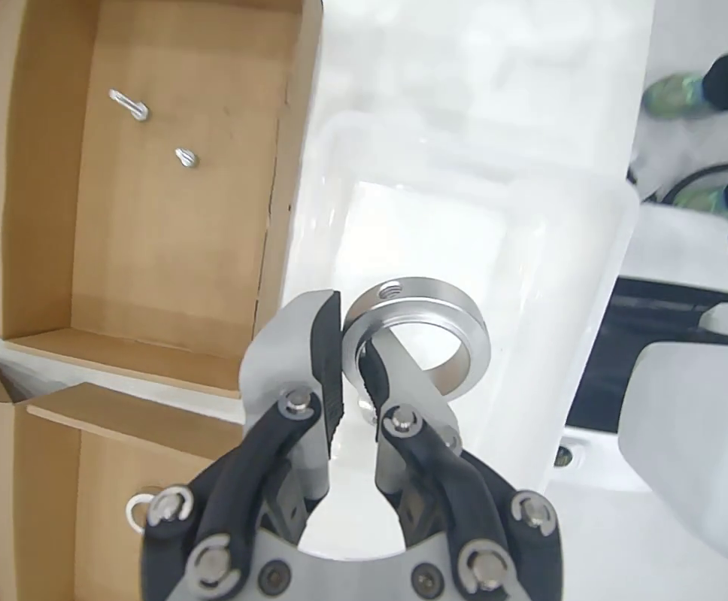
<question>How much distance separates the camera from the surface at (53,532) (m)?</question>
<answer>0.332 m</answer>
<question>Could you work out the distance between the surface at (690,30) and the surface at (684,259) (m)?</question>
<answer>0.835 m</answer>
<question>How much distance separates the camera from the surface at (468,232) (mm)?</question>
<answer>319 mm</answer>
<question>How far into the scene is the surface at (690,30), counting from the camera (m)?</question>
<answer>0.994 m</answer>
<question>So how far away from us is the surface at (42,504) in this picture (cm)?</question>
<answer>31.7 cm</answer>
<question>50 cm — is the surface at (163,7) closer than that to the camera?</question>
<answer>Yes</answer>
